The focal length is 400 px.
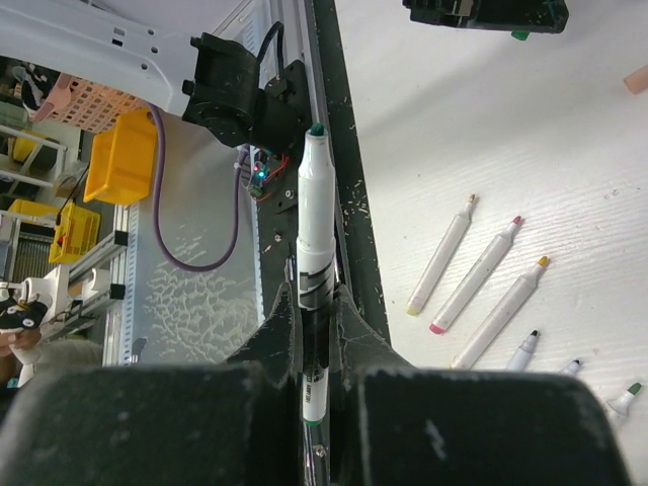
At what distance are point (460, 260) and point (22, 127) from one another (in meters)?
5.10

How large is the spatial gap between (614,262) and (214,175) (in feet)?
1.68

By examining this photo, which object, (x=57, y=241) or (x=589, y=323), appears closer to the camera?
(x=589, y=323)

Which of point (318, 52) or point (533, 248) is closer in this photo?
point (533, 248)

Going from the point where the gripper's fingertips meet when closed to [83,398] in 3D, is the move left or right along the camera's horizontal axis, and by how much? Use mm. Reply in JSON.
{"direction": "left", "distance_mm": 18}

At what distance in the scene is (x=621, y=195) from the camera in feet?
0.84

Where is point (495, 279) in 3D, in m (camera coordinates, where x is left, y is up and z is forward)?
(-0.131, -0.027, 0.300)

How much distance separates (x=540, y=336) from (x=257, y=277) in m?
0.32

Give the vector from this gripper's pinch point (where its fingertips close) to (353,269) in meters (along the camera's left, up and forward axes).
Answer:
(-0.033, -0.010, 0.261)

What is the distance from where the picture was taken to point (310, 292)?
113mm

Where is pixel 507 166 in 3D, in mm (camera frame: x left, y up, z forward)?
(-145, 61, 310)

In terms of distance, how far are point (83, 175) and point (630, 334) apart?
4.24 m

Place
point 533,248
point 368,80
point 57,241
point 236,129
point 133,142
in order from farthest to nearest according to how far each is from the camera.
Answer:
point 57,241
point 133,142
point 368,80
point 236,129
point 533,248

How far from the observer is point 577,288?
0.26 metres

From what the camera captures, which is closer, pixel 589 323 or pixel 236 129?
pixel 589 323

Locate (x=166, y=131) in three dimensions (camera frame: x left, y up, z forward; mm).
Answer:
(301, 216, 752)

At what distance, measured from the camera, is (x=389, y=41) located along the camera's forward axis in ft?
1.38

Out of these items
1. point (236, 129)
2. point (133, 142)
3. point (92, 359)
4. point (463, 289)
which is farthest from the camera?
point (92, 359)

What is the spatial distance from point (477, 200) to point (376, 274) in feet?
0.39

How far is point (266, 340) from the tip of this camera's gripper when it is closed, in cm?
6.0

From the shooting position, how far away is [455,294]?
1.039ft

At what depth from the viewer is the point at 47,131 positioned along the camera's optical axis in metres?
4.03

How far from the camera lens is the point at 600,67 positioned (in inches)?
10.98

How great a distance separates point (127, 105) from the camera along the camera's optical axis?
0.77 m

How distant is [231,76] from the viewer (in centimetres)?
38.1

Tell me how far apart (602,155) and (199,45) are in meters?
0.35

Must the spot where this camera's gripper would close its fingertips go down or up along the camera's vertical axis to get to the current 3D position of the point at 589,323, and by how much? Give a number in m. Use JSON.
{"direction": "down", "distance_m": 0.035}
